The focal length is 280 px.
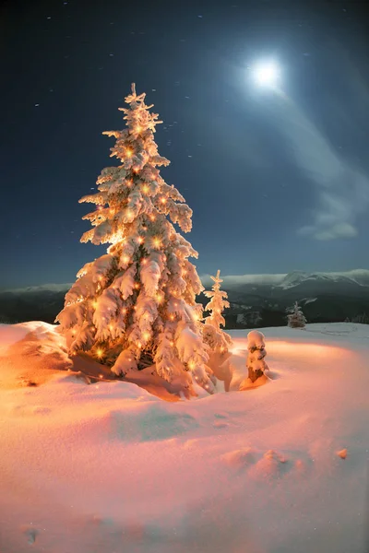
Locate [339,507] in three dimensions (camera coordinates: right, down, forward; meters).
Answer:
(2.05, 3.05, 3.72)

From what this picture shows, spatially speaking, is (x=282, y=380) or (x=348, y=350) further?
(x=348, y=350)

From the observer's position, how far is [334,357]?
13.4 metres

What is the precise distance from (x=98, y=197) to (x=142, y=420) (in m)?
8.41

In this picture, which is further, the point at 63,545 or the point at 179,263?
the point at 179,263

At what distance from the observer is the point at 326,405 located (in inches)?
285

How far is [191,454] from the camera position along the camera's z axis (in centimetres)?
473

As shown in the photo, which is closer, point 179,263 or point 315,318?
point 179,263

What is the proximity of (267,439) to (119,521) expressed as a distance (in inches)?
128

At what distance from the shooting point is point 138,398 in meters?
6.90

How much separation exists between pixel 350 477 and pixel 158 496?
9.68 ft

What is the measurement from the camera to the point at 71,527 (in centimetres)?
317

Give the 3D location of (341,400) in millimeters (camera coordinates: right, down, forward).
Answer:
(4212, 3323, 7547)

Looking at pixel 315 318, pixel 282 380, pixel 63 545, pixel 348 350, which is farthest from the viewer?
pixel 315 318

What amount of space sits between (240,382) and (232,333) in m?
15.5

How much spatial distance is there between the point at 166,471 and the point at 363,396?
631cm

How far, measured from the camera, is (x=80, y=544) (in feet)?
9.76

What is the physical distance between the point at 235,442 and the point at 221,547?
2255mm

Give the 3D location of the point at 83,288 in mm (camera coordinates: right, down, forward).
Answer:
(-3582, 442, 9992)

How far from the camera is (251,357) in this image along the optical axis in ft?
34.3

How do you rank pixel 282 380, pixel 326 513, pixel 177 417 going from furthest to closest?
pixel 282 380 → pixel 177 417 → pixel 326 513

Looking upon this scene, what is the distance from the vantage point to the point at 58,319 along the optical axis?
9.52 meters

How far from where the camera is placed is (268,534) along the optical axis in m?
3.28
